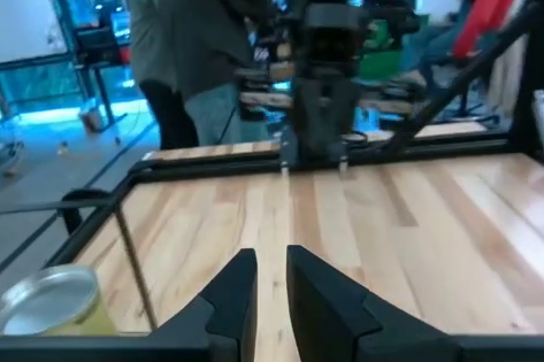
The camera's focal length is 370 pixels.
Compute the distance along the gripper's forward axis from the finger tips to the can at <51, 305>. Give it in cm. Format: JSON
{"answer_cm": 10.2}
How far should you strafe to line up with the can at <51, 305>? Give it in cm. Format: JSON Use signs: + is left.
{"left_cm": 12.8}
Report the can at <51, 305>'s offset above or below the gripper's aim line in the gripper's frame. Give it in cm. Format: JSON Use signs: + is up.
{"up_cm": -8.9}
